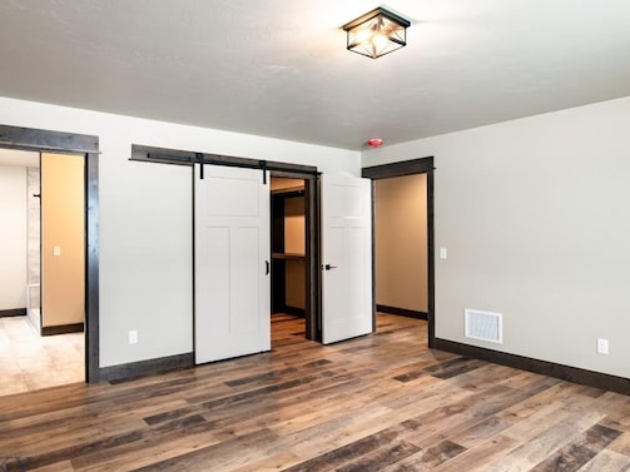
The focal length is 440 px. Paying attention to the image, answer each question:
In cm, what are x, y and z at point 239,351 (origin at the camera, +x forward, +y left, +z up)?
(468, 82, -124)

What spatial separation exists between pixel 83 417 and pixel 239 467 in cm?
138

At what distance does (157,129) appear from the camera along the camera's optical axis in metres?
4.15

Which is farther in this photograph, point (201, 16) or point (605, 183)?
point (605, 183)

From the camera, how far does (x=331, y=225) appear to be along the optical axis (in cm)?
540

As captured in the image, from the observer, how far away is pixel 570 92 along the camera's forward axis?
361 centimetres

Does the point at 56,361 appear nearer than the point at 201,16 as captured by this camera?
No

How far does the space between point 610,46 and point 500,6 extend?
990 millimetres

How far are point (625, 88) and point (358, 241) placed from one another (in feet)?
10.2

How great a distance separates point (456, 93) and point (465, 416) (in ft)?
8.02

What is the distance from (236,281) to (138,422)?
1.89 metres

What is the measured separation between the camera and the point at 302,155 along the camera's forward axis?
17.6ft

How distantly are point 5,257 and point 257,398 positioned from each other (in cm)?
592

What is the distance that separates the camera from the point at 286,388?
3763 mm

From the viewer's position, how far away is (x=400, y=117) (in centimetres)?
421

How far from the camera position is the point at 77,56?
2602 millimetres

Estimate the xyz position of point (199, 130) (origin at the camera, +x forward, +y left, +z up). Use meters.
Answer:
(4.44, 1.19, 1.09)

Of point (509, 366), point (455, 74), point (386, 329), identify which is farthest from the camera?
point (386, 329)

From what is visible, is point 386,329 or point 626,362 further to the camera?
point 386,329

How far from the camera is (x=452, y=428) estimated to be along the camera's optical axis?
307 cm

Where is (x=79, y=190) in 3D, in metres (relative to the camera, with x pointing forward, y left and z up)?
(6.01, 3.37, 0.64)

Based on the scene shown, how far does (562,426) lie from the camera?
3172 millimetres

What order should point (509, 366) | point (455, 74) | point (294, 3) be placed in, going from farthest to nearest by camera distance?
point (509, 366) → point (455, 74) → point (294, 3)
